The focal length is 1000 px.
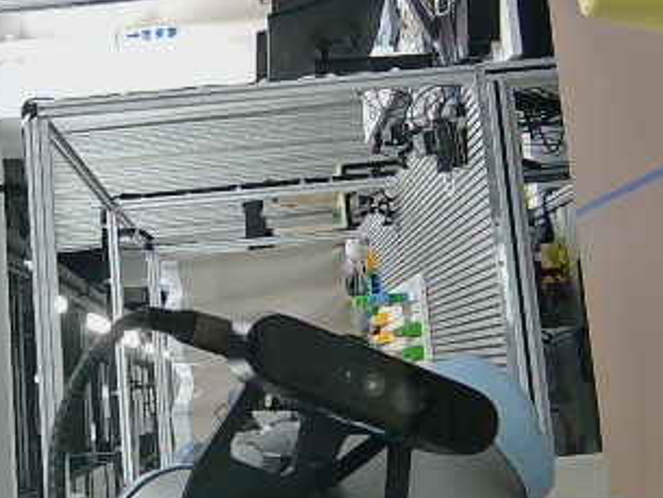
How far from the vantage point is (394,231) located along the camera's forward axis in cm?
329.0

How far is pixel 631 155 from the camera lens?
1249mm

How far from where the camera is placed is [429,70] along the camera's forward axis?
215.0cm

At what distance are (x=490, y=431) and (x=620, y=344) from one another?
1062 mm

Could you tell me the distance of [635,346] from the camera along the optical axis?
1.288 m

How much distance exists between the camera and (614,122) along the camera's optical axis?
1293 mm

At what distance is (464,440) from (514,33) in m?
1.880

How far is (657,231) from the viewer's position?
1.189m

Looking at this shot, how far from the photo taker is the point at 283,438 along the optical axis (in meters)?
0.346

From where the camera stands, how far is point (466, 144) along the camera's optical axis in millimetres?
2272

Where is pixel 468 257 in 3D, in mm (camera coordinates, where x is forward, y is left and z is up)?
(2318, -303, -20)

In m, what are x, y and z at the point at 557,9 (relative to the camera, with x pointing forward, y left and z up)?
(1.472, -0.314, 0.337)

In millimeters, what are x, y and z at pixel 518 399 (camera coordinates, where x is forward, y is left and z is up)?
(448, -80, -65)

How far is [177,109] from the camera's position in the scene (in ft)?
7.491
